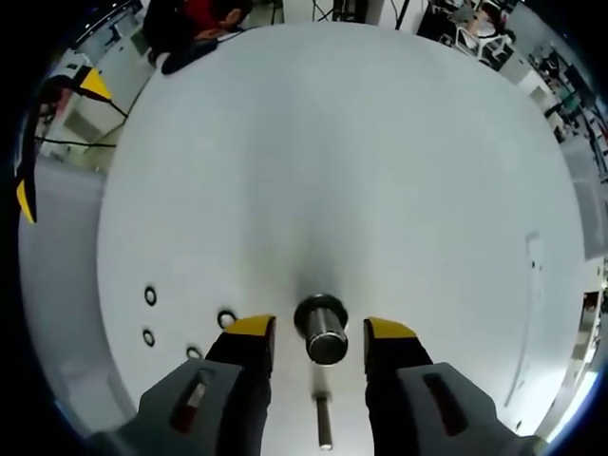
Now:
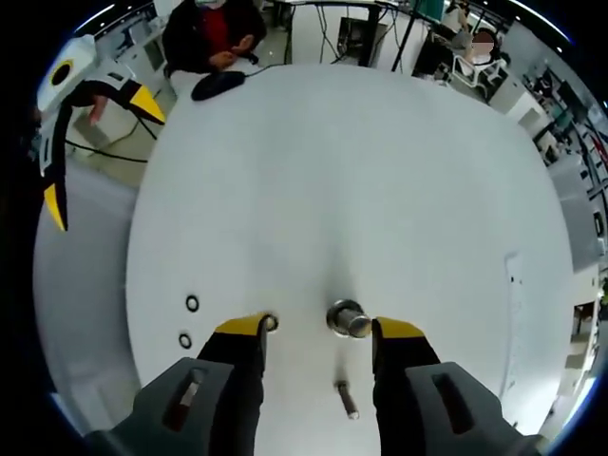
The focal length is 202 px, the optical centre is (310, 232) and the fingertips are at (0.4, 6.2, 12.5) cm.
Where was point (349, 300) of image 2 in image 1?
[331, 296]
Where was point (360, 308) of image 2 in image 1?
[346, 307]
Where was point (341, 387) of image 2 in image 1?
[320, 401]
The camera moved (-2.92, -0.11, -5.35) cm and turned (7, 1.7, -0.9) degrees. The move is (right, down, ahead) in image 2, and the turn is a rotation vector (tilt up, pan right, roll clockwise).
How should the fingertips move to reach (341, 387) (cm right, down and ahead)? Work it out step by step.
Match in image 1: (320, 401)
Lens distortion: too large to triangulate
Depth ~ 15.6 cm
Right of the camera ~ 3.0 cm
Down from the camera ~ 15.4 cm
Offset = (right, down, depth) - fingertips = (3.0, 15.4, 15.6) - (0.4, 6.2, 12.5) = (2.6, 9.2, 3.1) cm
Between the fingers? no
